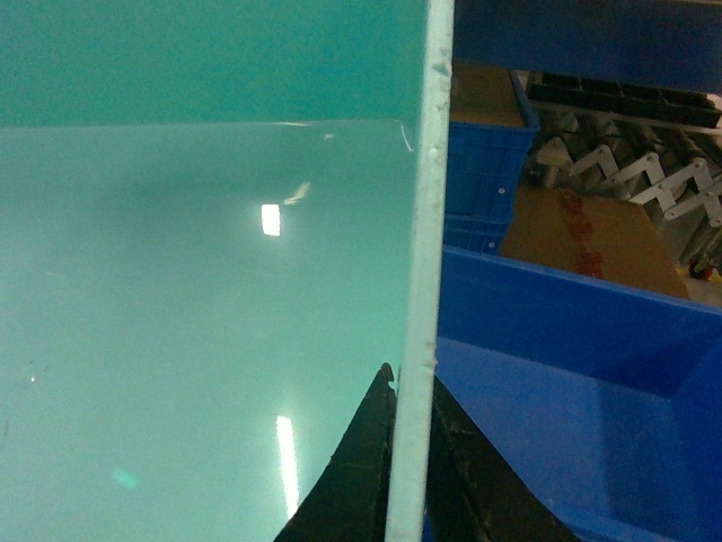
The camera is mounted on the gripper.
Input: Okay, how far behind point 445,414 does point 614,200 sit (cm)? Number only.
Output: 105.1
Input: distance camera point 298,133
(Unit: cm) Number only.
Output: 18.5
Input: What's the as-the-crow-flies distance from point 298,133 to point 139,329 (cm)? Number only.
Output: 9.8
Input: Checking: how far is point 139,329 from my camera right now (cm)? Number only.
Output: 17.0
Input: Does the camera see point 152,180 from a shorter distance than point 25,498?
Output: No.
